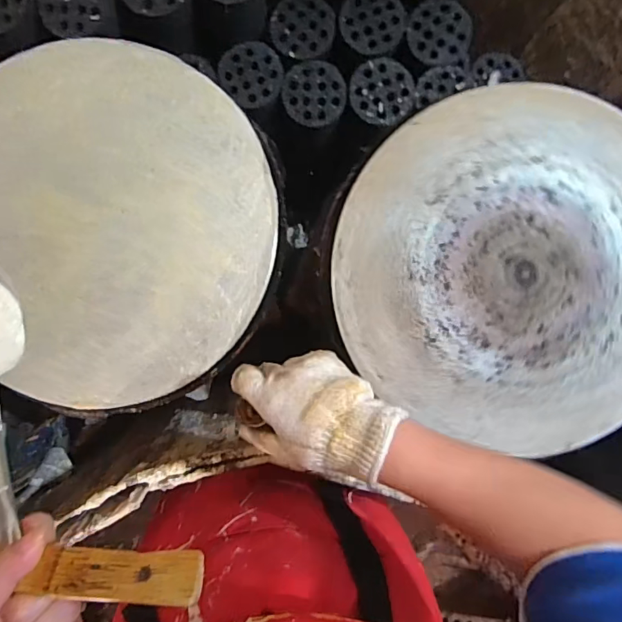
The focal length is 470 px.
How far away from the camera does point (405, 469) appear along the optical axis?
0.362 metres

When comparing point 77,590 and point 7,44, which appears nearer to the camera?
point 77,590

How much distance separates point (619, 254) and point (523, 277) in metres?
0.104

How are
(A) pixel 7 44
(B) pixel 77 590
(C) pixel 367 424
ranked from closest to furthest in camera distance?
(B) pixel 77 590 → (C) pixel 367 424 → (A) pixel 7 44

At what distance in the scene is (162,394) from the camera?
1.609 feet

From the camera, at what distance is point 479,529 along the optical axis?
1.105 feet

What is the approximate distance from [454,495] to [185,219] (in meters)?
0.359

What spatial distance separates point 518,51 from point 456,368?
75.2 centimetres

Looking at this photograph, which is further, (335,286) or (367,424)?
(335,286)

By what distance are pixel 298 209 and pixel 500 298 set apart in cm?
45.6

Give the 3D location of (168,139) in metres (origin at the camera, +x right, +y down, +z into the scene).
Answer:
(-0.151, -0.178, 0.494)

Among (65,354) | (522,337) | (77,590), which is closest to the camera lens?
(77,590)

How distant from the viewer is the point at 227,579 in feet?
1.317

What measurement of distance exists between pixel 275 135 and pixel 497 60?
1.358 feet

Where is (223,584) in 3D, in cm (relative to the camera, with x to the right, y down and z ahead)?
(-7.8, 24.3, 39.6)

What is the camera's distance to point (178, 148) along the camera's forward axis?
0.494 metres

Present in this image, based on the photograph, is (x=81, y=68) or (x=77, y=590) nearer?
(x=77, y=590)

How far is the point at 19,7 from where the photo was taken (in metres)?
0.644

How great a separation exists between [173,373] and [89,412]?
0.106 meters

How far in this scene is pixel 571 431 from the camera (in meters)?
0.532

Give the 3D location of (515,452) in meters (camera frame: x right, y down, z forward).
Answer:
(0.216, 0.153, 0.522)

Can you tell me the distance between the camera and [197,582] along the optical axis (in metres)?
0.224

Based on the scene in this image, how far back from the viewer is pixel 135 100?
489mm
